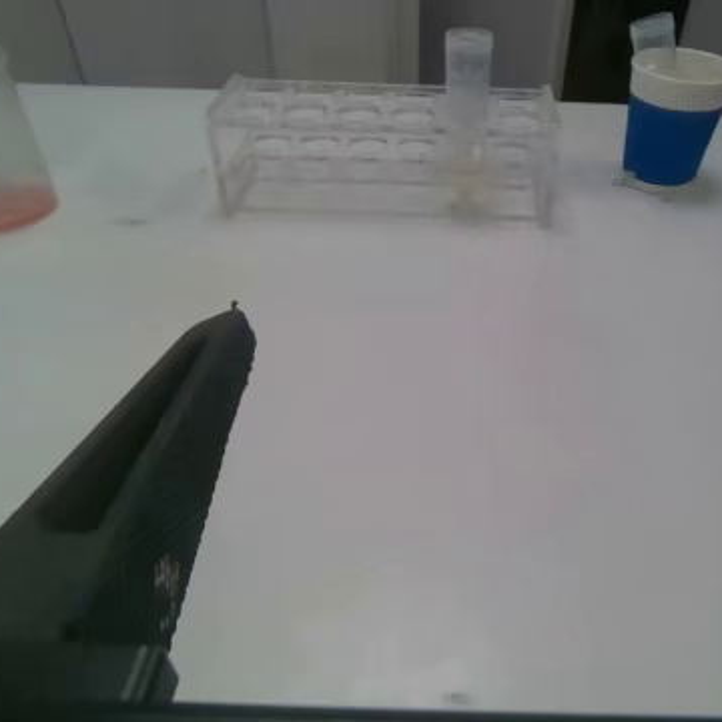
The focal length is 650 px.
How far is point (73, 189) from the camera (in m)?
0.497
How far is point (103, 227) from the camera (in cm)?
45.6
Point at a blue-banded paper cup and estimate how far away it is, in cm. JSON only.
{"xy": [680, 91], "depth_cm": 45.4}
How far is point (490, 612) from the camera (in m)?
0.257
